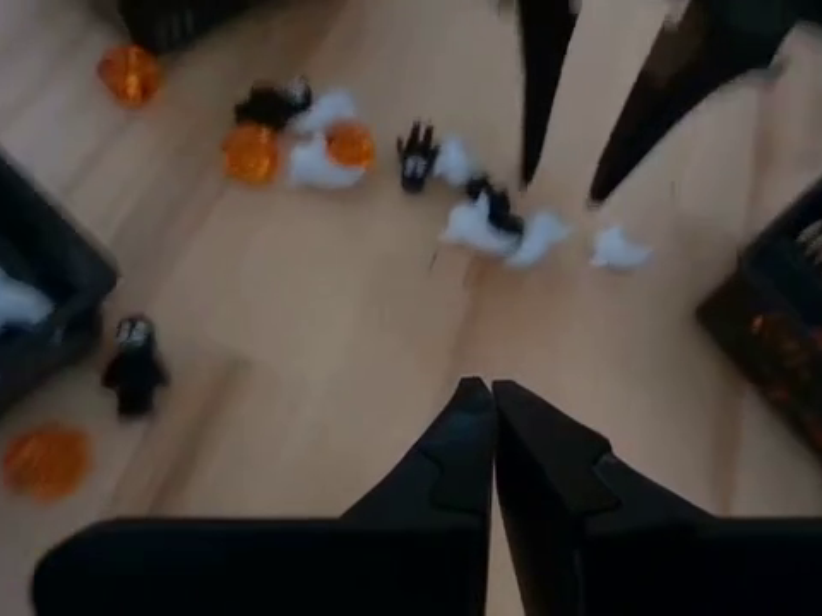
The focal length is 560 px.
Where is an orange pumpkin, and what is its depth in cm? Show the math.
Pixel: (127, 65)
Edge pixels: (111, 94), (150, 55)
Size in pixels = sqrt((150 - 111)^2 + (94 - 55)^2) = 55 px
True size ≈ 2.3 cm
Distance = focal length * true size / size in pixels = 560 * 2.3 / 55 = 23.4 cm
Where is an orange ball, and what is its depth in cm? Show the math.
Pixel: (351, 151)
Edge pixels: (327, 145), (374, 145)
Size in pixels = 374 - 327 = 47 px
True size ≈ 2.0 cm
Distance = focal length * true size / size in pixels = 560 * 2.0 / 47 = 23.8 cm
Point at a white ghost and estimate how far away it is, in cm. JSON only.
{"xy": [619, 255], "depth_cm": 26.6}
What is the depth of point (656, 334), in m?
0.26
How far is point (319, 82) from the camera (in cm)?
26.6
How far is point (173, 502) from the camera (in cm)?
18.6
